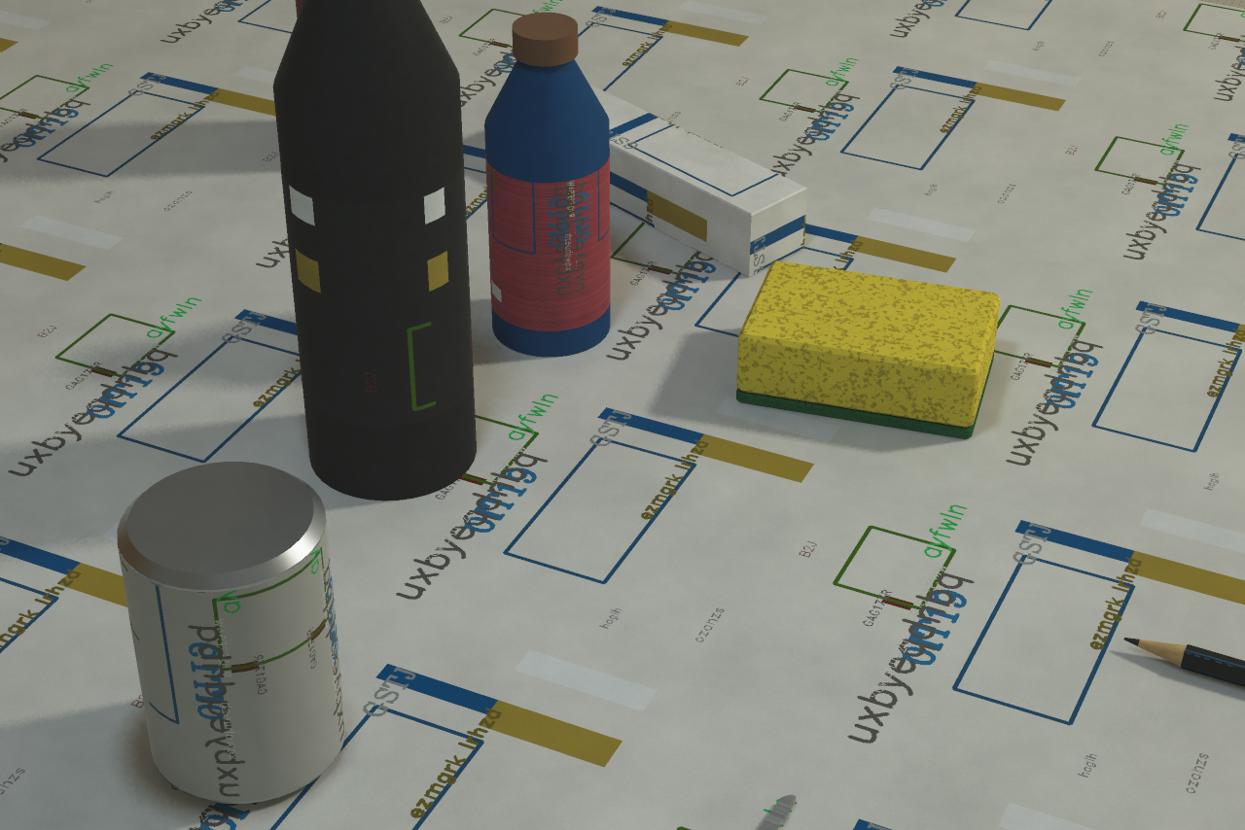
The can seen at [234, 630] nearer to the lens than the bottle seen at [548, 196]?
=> Yes
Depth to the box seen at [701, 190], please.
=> 114.0 cm
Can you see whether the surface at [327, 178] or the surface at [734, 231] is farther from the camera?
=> The surface at [734, 231]
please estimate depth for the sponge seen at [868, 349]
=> 101.5 cm
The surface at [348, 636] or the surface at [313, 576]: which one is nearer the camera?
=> The surface at [313, 576]
